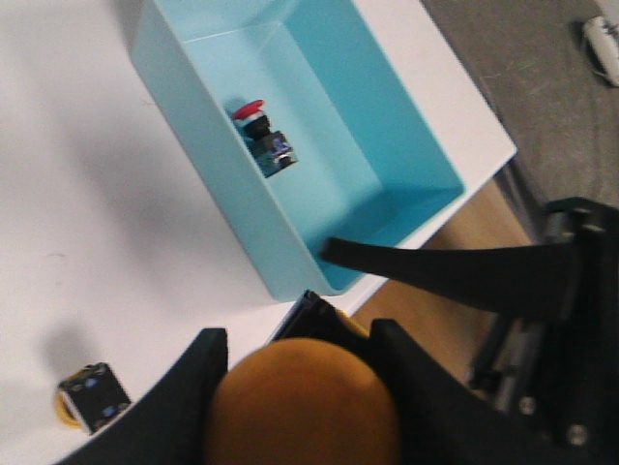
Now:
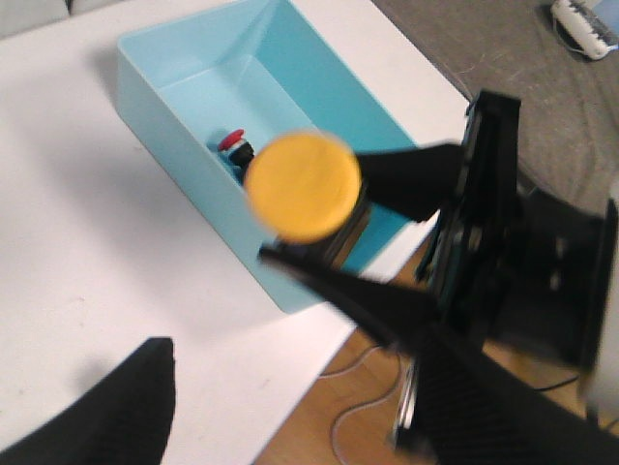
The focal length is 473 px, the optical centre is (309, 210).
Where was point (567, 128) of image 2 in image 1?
[579, 152]
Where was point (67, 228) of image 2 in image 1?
[60, 177]
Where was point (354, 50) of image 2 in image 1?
[385, 35]
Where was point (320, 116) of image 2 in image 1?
[342, 100]
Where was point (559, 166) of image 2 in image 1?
[566, 189]
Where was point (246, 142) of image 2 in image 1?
[263, 115]
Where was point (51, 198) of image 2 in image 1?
[47, 142]
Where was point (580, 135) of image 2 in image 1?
[591, 161]
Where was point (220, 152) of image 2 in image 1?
[234, 121]
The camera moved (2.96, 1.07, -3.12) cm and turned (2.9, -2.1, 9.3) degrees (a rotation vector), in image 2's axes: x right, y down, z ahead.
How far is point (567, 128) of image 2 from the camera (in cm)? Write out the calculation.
Match in image 1: (579, 152)
Lens distortion: small
Corrected for the turn = (579, 152) rotated by (-2.9, 2.1, -9.3) degrees = (589, 130)
Disparity in x = 589 - 567 = 22 px
Pixels from centre = 589 - 309 = 280 px
Depth = (focal length * move right - pixels from centre * move ahead) / disparity = (473 * 2.96 - 280 * (-3.12)) / 22 = (1400.08 - (-873.6)) / 22 = 2273.68 / 22 = 103.3 cm
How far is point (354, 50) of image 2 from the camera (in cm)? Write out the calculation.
Match in image 1: (385, 35)
Lens distortion: small
Corrected for the turn = (385, 35) rotated by (-2.9, 2.1, -9.3) degrees = (374, 50)
Disparity in x = 374 - 354 = 20 px
Pixels from centre = 374 - 309 = 65 px
Depth = (focal length * move right - pixels from centre * move ahead) / disparity = (473 * 2.96 - 65 * (-3.12)) / 20 = (1400.08 - (-202.8)) / 20 = 1602.88 / 20 = 80.1 cm
